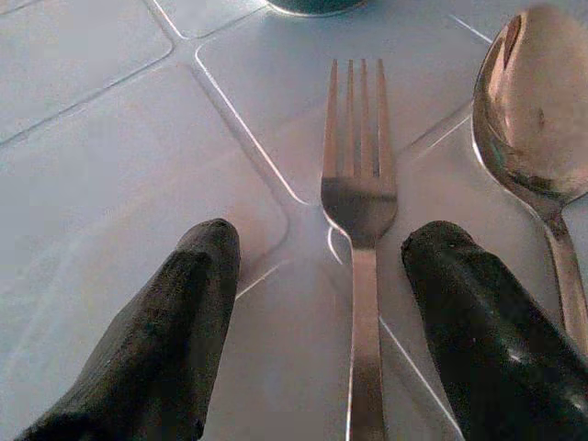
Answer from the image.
How far away from the viewer does the fork at column 359, row 247 sit?
[A] 10.4 cm
[B] 5.2 cm
[C] 20.7 cm
[D] 2.6 cm
A

The surface at column 29, row 267 — depth?
[A] 11.0 cm
[B] 53.3 cm
[C] 18.6 cm
[D] 31.5 cm
A

Please report the distance between the lens and the spoon at column 532, row 139.
[A] 11.2 cm
[B] 17.9 cm
A

closer one? the surface at column 146, row 232 / the surface at column 503, row 349
[A] the surface at column 146, row 232
[B] the surface at column 503, row 349
B

Give the depth of the surface at column 261, row 421 relative to the camera.
[A] 8.5 cm
[B] 3.0 cm
[C] 5.1 cm
A

